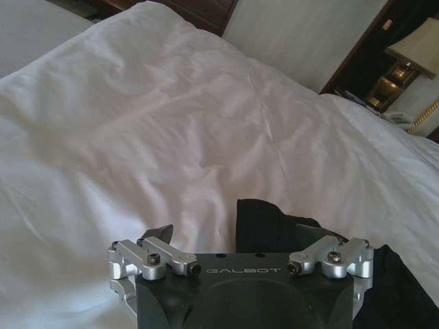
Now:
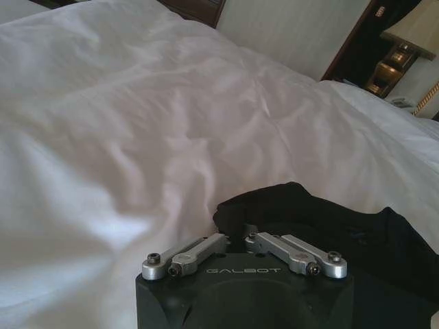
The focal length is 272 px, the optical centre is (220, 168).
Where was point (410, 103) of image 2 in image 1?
[408, 119]
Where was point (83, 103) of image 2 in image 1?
[116, 136]
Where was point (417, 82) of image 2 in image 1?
[416, 99]
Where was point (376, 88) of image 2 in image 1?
[376, 102]
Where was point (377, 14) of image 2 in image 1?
[384, 27]
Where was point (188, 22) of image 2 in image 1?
[200, 33]
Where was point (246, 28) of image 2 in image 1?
[254, 32]
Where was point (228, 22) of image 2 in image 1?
[237, 25]
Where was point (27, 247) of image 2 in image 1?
[90, 267]
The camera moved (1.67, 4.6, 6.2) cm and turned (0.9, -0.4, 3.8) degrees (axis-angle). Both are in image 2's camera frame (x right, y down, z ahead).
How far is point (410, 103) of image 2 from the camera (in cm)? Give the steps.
Match in image 1: (408, 119)
Lens distortion: small
Corrected for the turn = (408, 119) rotated by (-0.9, 0.4, -3.8) degrees = (407, 111)
Disparity in y = 111 - 103 = 8 px, too small to triangulate
Depth ≈ 200.1 cm
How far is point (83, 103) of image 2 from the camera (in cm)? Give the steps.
Match in image 1: (116, 136)
Lens distortion: small
Corrected for the turn = (116, 136) rotated by (-0.9, 0.4, -3.8) degrees = (117, 147)
Disparity in y = 147 - 103 = 44 px
Pixels from centre = 147 - 168 = -21 px
Depth = (focal length × move down - pixels from centre × move ahead) / disparity = (272 × 4.6 - (-21) × 6.2) / 44 = (1251.2 - (-130.2)) / 44 = 1381.4 / 44 = 31.4 cm
